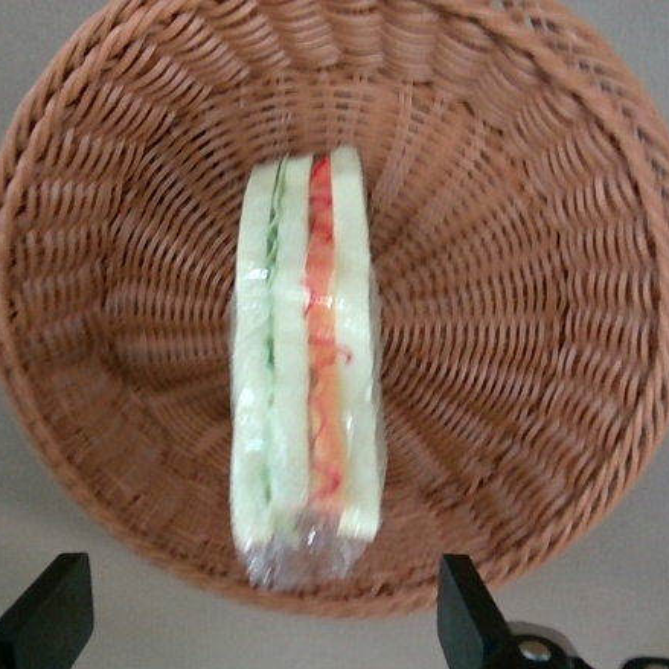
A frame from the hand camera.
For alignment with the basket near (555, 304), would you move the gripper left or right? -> right
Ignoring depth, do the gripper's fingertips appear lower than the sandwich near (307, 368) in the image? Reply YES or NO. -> YES
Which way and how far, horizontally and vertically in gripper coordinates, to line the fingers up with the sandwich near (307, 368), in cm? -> right 1, then up 5
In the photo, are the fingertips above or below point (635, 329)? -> below
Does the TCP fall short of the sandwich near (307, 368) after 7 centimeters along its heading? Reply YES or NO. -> NO
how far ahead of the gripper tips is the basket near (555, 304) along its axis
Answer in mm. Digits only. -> 121
